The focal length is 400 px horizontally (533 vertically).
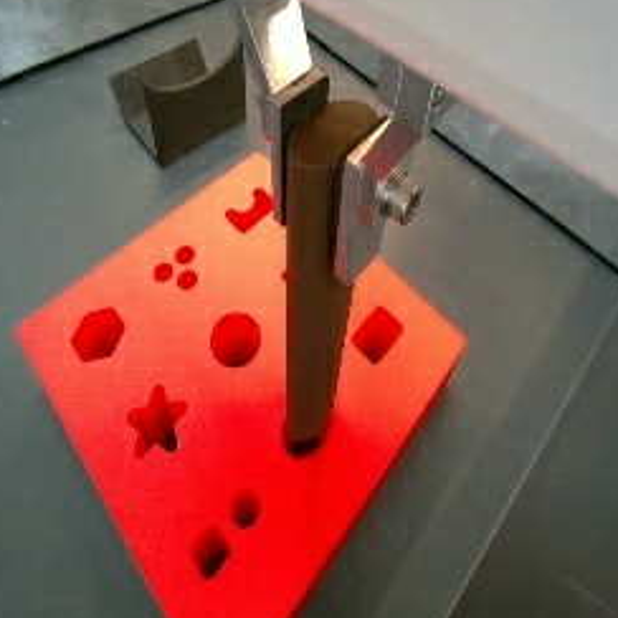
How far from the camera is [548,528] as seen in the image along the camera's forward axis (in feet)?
0.774

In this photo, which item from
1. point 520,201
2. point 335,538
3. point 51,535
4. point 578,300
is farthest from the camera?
point 520,201

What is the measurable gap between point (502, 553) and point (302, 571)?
134mm

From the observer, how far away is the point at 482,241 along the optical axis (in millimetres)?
406

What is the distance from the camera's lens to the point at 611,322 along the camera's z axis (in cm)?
36.7

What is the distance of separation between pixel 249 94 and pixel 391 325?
33.0cm

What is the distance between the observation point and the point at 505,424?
313mm

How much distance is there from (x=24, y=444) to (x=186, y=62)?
37.1 cm

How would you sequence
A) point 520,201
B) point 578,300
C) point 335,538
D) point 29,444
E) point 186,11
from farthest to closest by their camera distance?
point 186,11, point 520,201, point 578,300, point 29,444, point 335,538

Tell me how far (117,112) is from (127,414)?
1.131 ft

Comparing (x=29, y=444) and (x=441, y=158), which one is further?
(x=441, y=158)

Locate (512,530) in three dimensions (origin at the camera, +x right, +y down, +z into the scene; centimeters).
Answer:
(13.4, 10.9, 26.2)

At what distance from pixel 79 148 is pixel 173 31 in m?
0.224

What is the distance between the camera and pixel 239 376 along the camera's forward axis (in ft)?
0.855

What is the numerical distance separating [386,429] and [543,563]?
0.324ft

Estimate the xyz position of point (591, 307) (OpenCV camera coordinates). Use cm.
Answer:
(26.4, -0.1, 37.4)

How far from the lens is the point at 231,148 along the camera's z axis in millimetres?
453

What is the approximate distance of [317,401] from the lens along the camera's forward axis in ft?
0.641

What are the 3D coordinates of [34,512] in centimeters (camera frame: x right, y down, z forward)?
(-18.4, 10.2, 25.8)

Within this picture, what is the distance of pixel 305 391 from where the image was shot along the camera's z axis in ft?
0.620

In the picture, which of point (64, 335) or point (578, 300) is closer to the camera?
point (64, 335)

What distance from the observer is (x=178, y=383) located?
0.255 m

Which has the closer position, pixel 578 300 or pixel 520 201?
pixel 578 300
